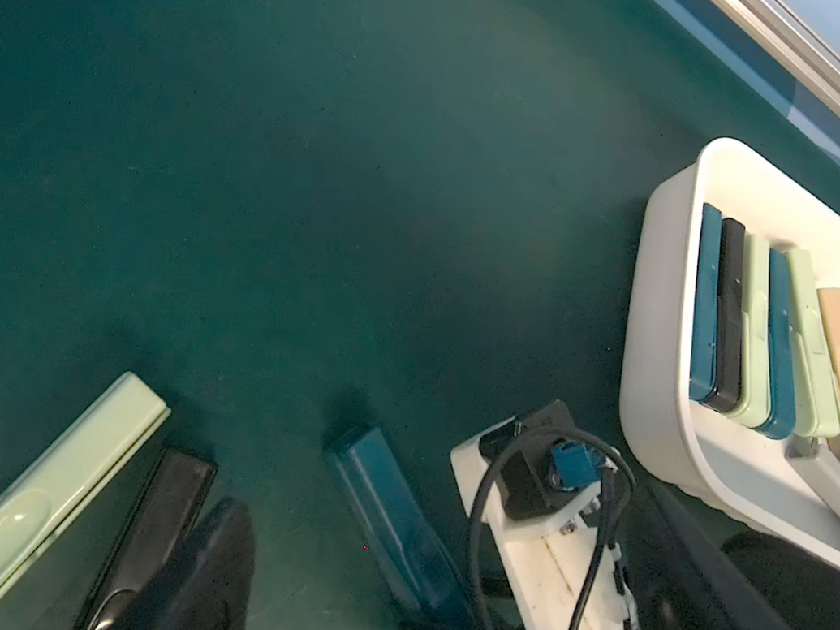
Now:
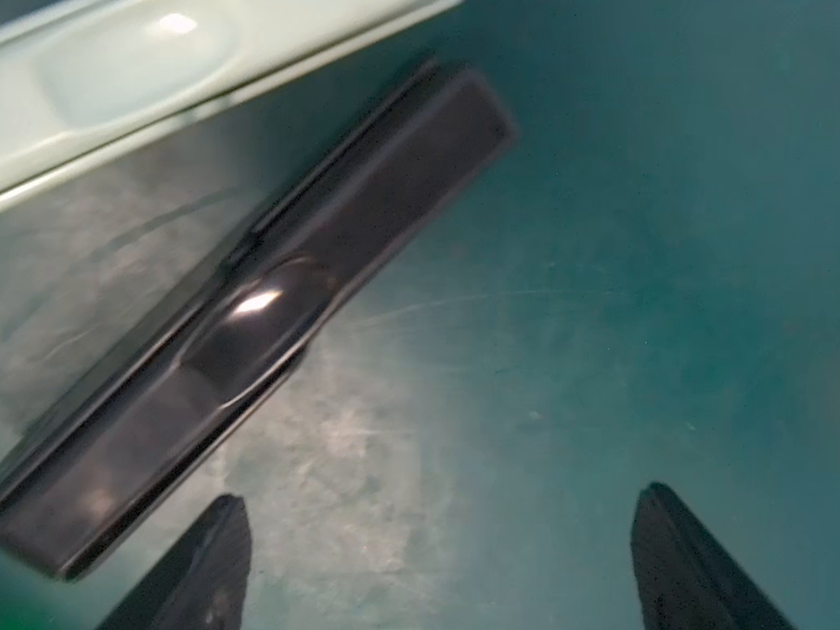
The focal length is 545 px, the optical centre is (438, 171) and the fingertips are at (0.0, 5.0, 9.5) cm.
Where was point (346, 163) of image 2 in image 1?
[130, 533]
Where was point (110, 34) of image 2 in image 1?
out of view
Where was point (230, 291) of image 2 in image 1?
out of view
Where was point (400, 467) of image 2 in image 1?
out of view
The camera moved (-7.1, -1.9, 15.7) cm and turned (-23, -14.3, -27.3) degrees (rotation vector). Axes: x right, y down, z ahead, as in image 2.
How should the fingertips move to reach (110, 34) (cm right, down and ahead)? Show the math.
Same point in image 1: out of view, so can't triangulate
Depth by eye ≈ 9.4 cm
Right of the camera ≈ -5.7 cm
Down from the camera ≈ -2.2 cm
From the fingertips = (right, down, depth) − fingertips = (-5.7, -2.2, 9.4) − (0.0, 5.0, 9.5) = (-5.7, -7.2, -0.1) cm
Between the fingers? no
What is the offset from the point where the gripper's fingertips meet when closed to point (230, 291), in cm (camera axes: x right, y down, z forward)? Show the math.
Same point in image 1: out of view, so can't triangulate
Depth by eye ≈ 11.1 cm
Right of the camera = (x − centre x) × depth ÷ focal length = (230 − 438) × 11.1 ÷ 545 = -4.2 cm
Down from the camera = (y − centre y) × depth ÷ focal length = (291 − 171) × 11.1 ÷ 545 = 2.4 cm
From the fingertips = (right, down, depth) − fingertips = (-4.2, 2.4, 11.1) − (0.0, 5.0, 9.5) = (-4.2, -2.6, 1.6) cm
Between the fingers? no
